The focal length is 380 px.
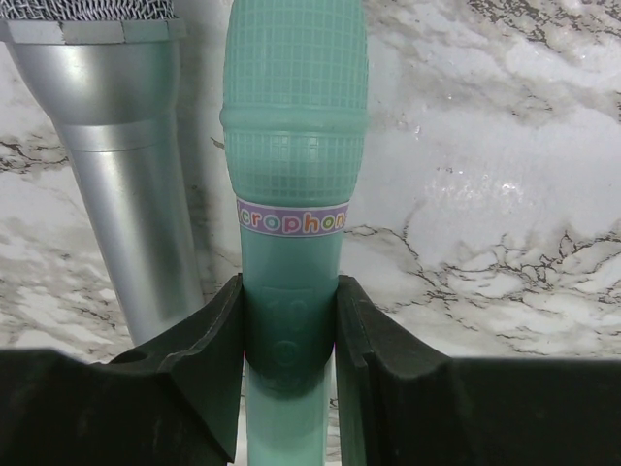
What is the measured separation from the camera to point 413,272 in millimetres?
170

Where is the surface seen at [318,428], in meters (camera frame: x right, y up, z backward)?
(0.002, -0.072, -0.142)

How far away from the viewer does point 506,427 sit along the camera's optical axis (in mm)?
30

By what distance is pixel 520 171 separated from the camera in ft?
0.475

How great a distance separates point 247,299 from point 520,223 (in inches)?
4.48

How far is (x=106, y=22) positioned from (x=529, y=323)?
0.652ft

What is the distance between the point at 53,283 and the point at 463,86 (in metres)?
0.206

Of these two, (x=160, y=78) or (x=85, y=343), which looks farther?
(x=85, y=343)

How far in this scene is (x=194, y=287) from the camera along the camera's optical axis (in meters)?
0.159

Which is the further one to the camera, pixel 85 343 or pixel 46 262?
pixel 85 343

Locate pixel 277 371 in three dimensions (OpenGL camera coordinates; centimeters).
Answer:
(-1.2, -4.4, -12.5)

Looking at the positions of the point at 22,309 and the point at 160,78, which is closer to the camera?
the point at 160,78

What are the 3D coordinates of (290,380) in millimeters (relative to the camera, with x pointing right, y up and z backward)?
(-8, -47, -127)

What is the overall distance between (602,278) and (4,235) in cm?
27.2

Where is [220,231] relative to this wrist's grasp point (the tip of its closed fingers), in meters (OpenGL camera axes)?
(-0.034, 0.021, -0.018)

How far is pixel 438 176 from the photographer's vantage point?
0.486 feet

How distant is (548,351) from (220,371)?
0.559 feet

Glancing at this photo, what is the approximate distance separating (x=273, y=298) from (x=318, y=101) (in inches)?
2.33

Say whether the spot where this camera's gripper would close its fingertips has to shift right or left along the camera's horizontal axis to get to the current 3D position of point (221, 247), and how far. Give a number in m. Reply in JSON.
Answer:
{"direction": "left", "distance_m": 0.035}

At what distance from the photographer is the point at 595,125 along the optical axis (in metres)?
0.135

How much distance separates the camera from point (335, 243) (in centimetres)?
11.8

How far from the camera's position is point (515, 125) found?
13.7 centimetres

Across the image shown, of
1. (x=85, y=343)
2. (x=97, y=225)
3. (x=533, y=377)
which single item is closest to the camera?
(x=533, y=377)

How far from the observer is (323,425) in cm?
14.6

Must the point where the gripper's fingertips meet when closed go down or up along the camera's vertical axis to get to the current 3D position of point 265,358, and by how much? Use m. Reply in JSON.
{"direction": "down", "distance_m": 0.021}

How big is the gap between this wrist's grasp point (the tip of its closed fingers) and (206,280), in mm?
54

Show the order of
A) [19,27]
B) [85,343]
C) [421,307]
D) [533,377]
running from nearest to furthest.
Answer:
1. [533,377]
2. [19,27]
3. [421,307]
4. [85,343]
